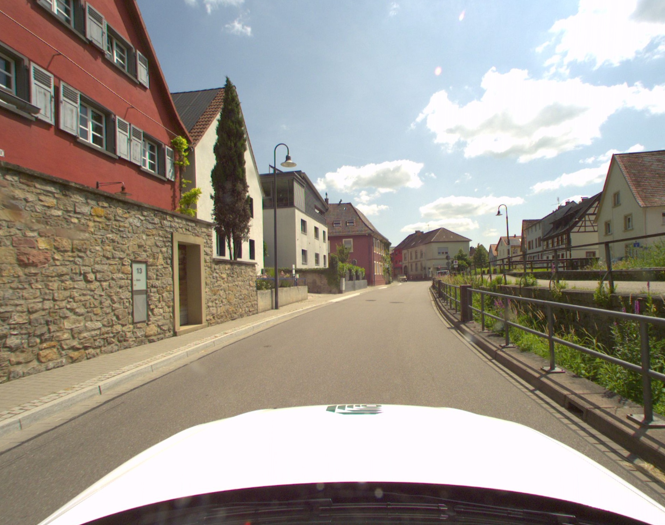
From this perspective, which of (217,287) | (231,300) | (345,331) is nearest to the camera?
(345,331)

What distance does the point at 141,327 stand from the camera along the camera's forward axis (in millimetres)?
7093

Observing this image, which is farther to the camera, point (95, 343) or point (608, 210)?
point (608, 210)

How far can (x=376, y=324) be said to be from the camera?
1024 centimetres

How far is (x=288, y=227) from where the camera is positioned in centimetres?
3058

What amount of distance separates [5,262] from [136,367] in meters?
2.21

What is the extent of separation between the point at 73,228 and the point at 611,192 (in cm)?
4491

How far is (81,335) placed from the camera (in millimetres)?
5798

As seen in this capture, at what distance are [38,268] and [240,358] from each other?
129 inches

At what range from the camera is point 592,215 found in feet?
151

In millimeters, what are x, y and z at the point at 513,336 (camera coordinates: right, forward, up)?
(3796, 6878, -1544)

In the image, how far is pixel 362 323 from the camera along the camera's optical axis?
1069 centimetres

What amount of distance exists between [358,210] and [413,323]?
46.4 meters

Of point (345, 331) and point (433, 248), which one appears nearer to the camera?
point (345, 331)

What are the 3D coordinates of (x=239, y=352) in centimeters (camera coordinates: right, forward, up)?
(-182, 671, -175)

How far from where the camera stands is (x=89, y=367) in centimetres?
533

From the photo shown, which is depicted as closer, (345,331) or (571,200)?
(345,331)

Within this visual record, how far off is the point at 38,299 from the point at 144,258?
7.53ft

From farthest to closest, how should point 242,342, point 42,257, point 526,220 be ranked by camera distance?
point 526,220 > point 242,342 > point 42,257

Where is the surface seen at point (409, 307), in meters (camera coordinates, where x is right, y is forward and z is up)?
(3.57, 15.46, -2.08)

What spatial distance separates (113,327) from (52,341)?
113cm

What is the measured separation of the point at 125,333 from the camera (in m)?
6.69

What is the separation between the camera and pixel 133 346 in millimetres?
6891
